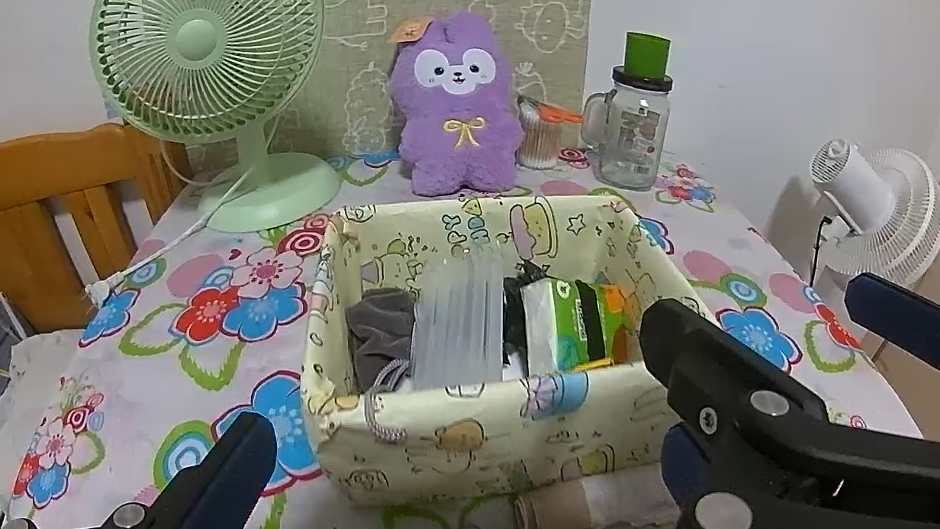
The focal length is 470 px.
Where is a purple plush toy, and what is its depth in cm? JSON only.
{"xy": [455, 105], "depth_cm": 48.0}
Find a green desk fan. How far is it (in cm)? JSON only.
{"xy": [209, 56], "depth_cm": 30.8}
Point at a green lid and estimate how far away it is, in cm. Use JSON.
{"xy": [647, 55], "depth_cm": 45.3}
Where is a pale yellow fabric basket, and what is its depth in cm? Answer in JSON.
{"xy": [484, 445], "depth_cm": 19.0}
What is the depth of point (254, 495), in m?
0.094
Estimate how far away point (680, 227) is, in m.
0.477
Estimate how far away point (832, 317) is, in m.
0.359
